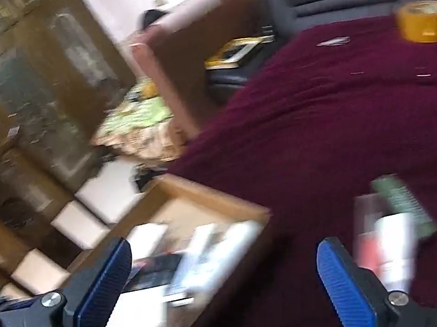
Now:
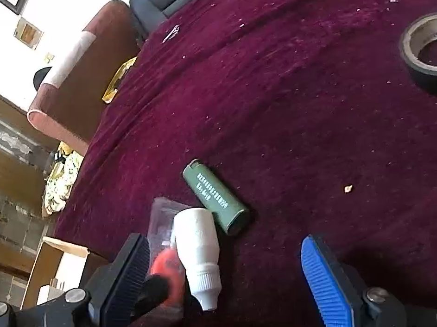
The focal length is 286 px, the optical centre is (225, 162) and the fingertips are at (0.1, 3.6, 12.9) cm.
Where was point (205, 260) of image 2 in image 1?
[409, 257]
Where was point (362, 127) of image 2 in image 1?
out of view
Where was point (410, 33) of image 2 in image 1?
out of view
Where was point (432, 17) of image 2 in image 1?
out of view
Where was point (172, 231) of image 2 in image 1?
[379, 225]
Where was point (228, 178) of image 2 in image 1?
[421, 199]
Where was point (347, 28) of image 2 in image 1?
out of view
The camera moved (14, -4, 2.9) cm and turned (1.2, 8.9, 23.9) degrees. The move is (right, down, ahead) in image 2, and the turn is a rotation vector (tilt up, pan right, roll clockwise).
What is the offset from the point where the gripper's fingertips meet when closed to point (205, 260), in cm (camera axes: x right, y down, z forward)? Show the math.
Match in image 1: (409, 257)
Lens distortion: too large to triangulate
Depth ≈ 16.4 cm
Right of the camera ≈ -1.2 cm
Down from the camera ≈ 5.9 cm
Offset = (right, down, depth) − fingertips = (-1.2, 5.9, 16.4) − (0.1, 3.6, 12.9) = (-1.3, 2.3, 3.5) cm
Is that point where the fingertips would close? no
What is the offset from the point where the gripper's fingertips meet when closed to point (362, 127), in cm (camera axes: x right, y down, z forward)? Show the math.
Match in image 1: out of view, so can't triangulate
Depth ≈ 15.6 cm
Right of the camera ≈ 8.2 cm
Down from the camera ≈ -2.1 cm
Offset = (right, down, depth) − fingertips = (8.2, -2.1, 15.6) − (0.1, 3.6, 12.9) = (8.1, -5.7, 2.7) cm
Is that point where the fingertips would close? no
